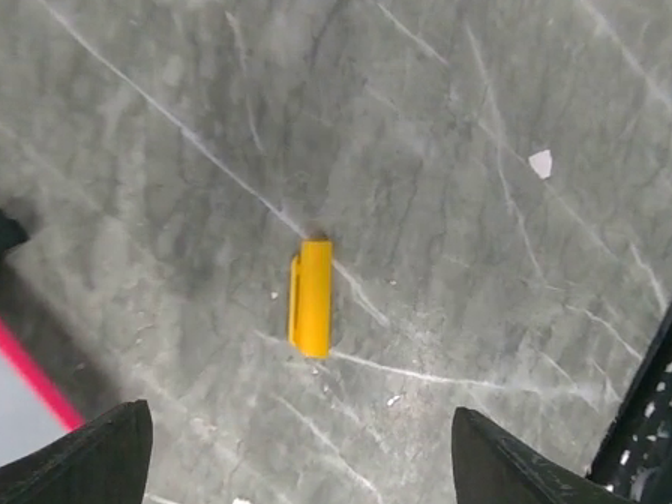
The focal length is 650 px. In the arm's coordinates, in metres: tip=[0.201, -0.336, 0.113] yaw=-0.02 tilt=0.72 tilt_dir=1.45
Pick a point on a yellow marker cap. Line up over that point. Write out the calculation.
Yellow marker cap: at (311, 297)
Going straight down, the gripper lands at: (287, 345)
Gap right in the picture ≈ 0.009 m
Gap up in the picture ≈ 0.019 m
Picture right, in the arm's axes = (cos(yaw), sin(yaw)) = (cos(-0.02), sin(-0.02)) = (1.000, -0.020)
Picture up, in the arm's axes = (-sin(yaw), cos(yaw)) = (0.020, 1.000)
Move = gap right × picture right + gap up × picture up = 0.009 × (1.000, -0.020) + 0.019 × (0.020, 1.000) = (0.009, 0.019) m
Goal = tip + move = (0.201, -0.336) + (0.009, 0.019) = (0.210, -0.317) m
Length of the move = √(0.009² + 0.019²) = 0.021 m
Lined up before moving (within 0.02 m)? 0.021 ≥ 0.02, so no
